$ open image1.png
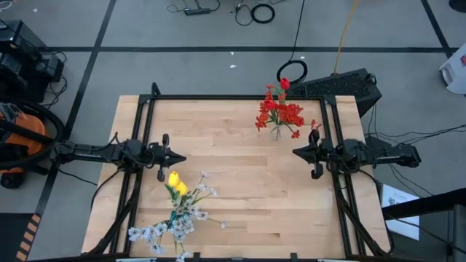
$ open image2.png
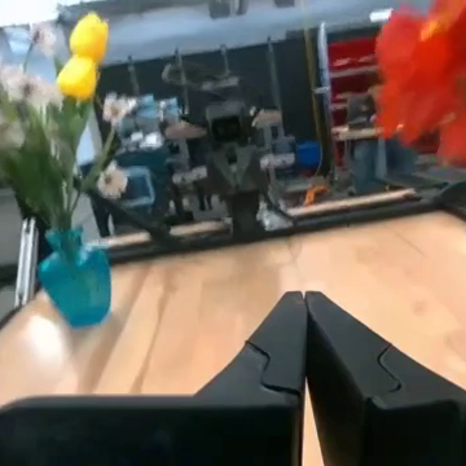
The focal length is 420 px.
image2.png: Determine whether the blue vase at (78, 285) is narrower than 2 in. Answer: no
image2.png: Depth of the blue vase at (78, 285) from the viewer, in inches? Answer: Its depth is about 20.4 in.
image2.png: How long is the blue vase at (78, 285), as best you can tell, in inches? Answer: It comes to about 5.1 in.
